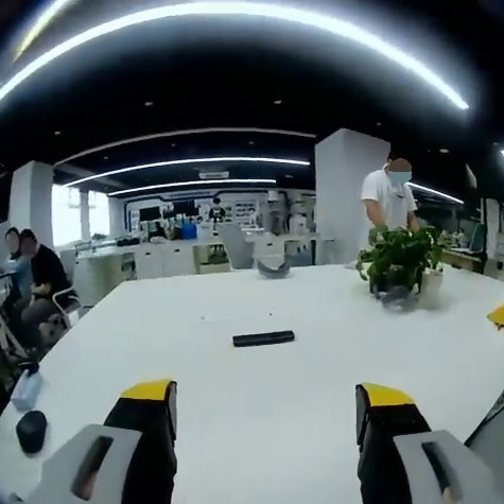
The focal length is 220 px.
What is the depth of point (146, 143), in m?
3.102
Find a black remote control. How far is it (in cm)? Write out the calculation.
Location: (263, 339)
Endpoints: (232, 342), (293, 336)
Size in pixels = sqrt((293 - 232)^2 + (342 - 336)^2) = 61 px
Physical size ≈ 14.9 cm
Depth = focal length * physical size / size in pixels = 220 * 14.9 / 61 = 53.7 cm
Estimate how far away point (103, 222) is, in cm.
432.3
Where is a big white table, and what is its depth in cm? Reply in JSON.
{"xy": [320, 371], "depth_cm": 40.8}
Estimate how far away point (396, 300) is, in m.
0.672
